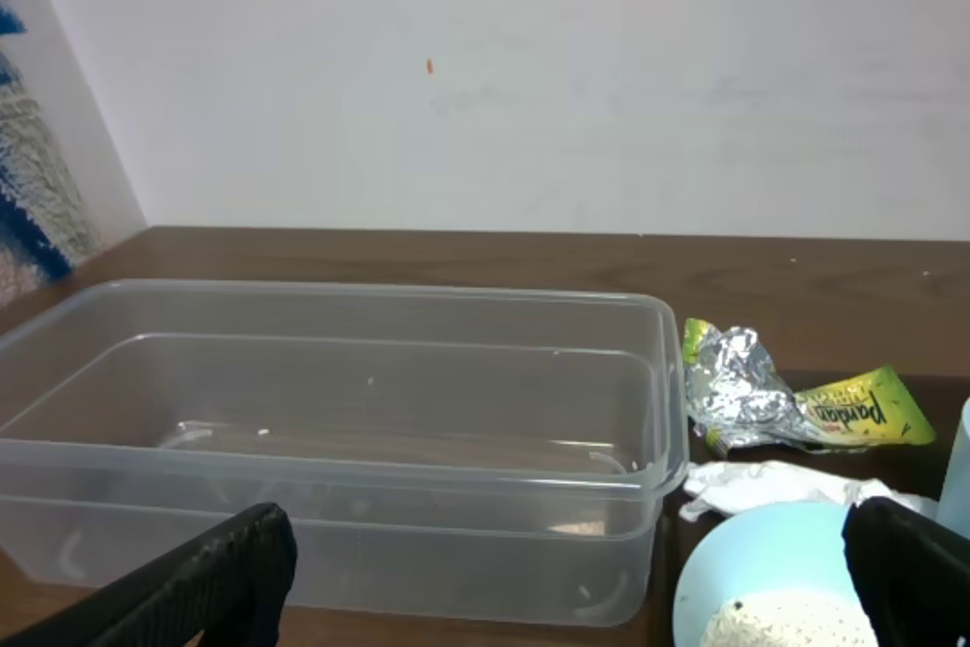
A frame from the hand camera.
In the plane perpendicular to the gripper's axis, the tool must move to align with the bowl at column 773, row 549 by 8 cm right and 12 cm down.
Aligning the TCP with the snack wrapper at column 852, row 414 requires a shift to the right.
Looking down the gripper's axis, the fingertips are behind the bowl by 10 cm.
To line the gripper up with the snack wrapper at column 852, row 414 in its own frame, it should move 17 cm right and 13 cm down.
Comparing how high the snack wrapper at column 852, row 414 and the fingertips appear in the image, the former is higher.
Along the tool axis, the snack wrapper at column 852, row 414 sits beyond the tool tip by 22 cm.
